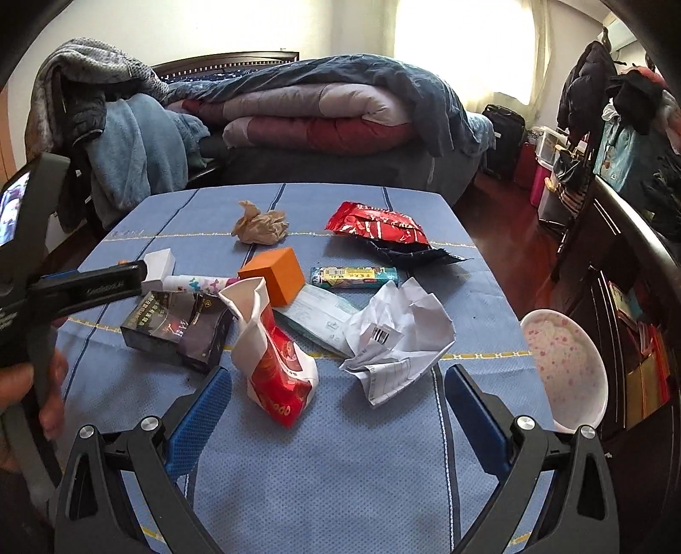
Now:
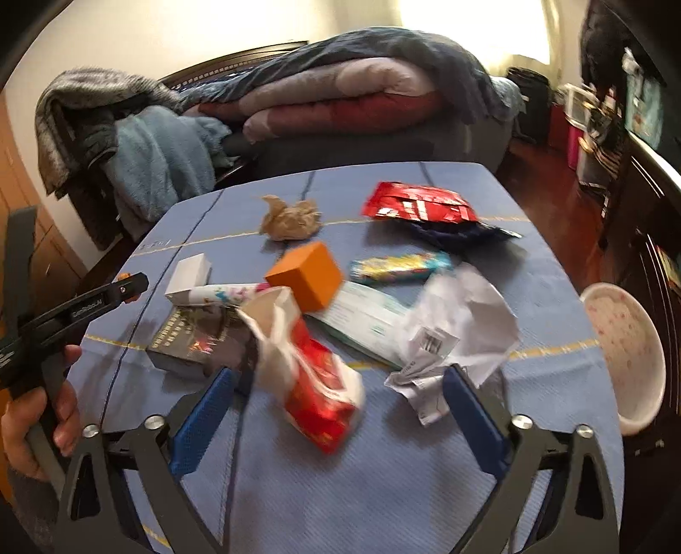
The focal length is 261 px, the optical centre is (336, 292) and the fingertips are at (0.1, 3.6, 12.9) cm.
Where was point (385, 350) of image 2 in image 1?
[338, 342]
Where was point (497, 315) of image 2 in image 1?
[436, 320]
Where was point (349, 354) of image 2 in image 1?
[305, 345]
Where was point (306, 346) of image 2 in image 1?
[273, 333]
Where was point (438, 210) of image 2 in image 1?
[393, 231]
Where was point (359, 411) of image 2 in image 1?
[313, 392]
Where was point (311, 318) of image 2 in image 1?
[276, 312]
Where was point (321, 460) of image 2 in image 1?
[279, 432]
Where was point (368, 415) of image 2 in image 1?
[320, 397]
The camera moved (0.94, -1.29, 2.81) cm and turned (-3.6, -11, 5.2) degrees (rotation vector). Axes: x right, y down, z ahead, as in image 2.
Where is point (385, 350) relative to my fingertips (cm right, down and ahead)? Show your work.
Match in image 1: (338, 342)
Lens distortion: small
With the camera's turn undone = (338, 342) rotated by (3.6, 11, -5.2) degrees = (392, 323)
Shift in y = 323 - 350 = -27 px
Pixels from centre = 323 - 292 = 31 px
Depth = (focal length * move down - pixels from centre * move ahead) / shift = (261 * (-1.29) - 31 * 2.81) / (-27) = (-336.69 - 87.11) / (-27) = -423.8 / (-27) = 15.7 cm
Right of the camera = (x - centre x) * depth / focal length = (385 - 336) * 15.7 / 261 = 2.9 cm
Down from the camera = (y - centre y) * depth / focal length = (350 - 292) * 15.7 / 261 = 3.5 cm
Offset = (right, down, depth) - fingertips = (2.9, 3.5, 15.7) - (0.1, 3.6, 12.9) = (2.8, -0.1, 2.8) cm
Between the fingers? no
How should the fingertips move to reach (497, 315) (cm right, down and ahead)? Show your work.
Match in image 1: (436, 320)
Lens distortion: too large to triangulate
Depth by eye: about 12.5 cm
Right of the camera: about 9.0 cm
Down from the camera: about 1.3 cm
Offset = (right, down, depth) - fingertips = (9.0, 1.3, 12.5) - (0.1, 3.6, 12.9) = (8.9, -2.3, -0.4) cm
Between the fingers? no
